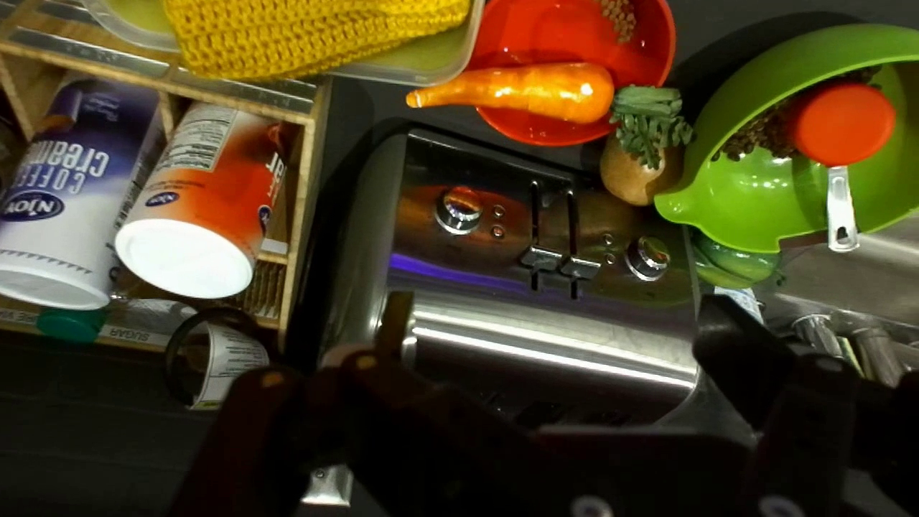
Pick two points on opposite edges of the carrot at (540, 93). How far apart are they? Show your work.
Actual size ~ 14.1 cm
Opposite edges: (409, 93), (614, 93)
Size in the image = 614 - 409 = 205 px
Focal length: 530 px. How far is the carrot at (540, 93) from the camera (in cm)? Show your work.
Depth = focal length * actual size / size in the image = 530 * 14.1 / 205 = 36.5 cm
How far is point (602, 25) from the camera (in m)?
0.38
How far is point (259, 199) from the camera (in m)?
0.35
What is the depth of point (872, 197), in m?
0.42
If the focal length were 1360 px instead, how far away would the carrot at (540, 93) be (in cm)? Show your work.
Depth = focal length * actual size / size in the image = 1360 * 14.1 / 205 = 93.5 cm
